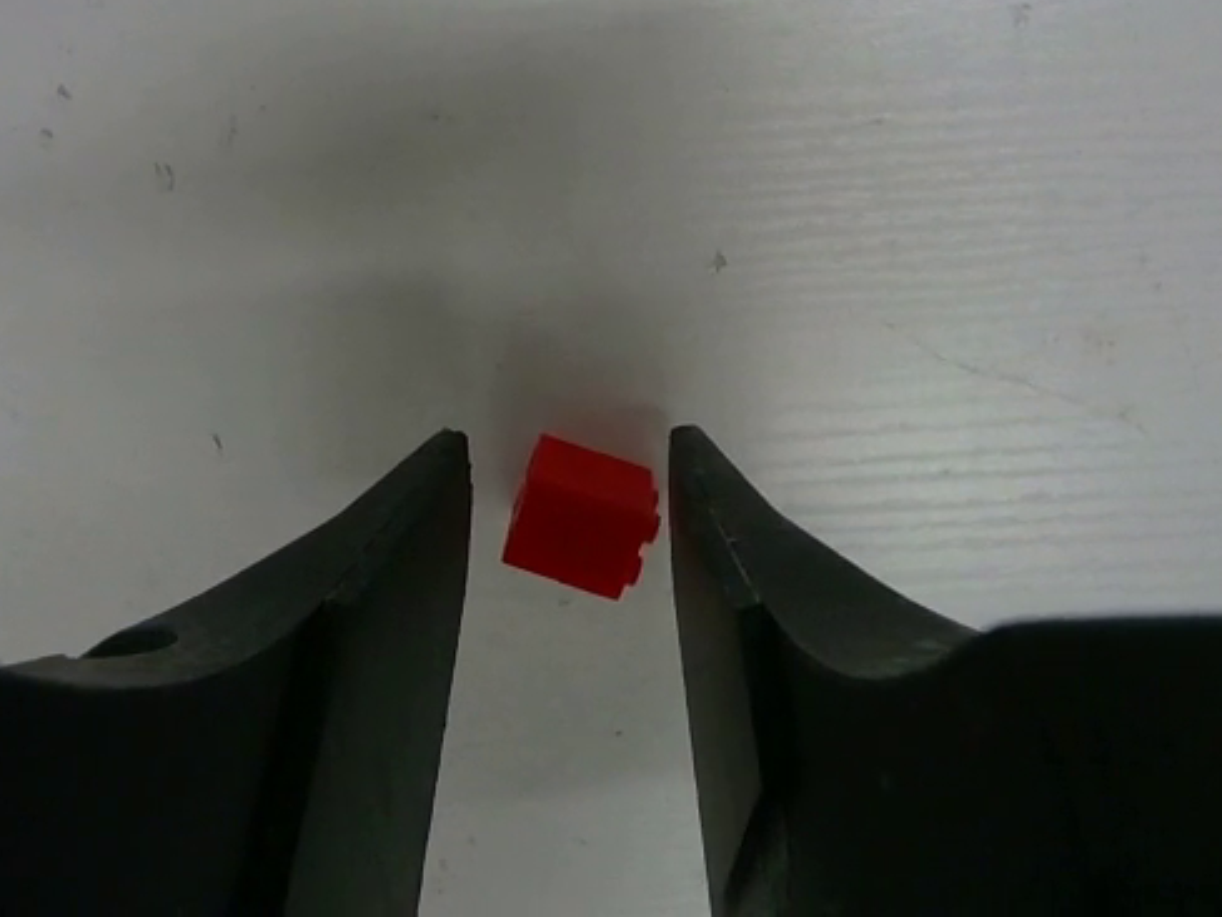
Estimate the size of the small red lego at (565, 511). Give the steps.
Physical size: about 2.1 cm
Edge pixels: (518, 495), (648, 540)
Apparent size = sqrt((648 - 518)^2 + (540 - 495)^2) = 138 px
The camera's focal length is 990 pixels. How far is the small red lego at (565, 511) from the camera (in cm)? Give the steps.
Depth = focal length * physical size / apparent size = 990 * 2.1 / 138 = 15.1 cm
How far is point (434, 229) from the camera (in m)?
0.152
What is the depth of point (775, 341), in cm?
15.6
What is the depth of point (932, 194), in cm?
14.8
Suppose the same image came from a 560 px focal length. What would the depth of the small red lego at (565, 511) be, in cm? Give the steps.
Depth = focal length * physical size / apparent size = 560 * 2.1 / 138 = 8.5 cm
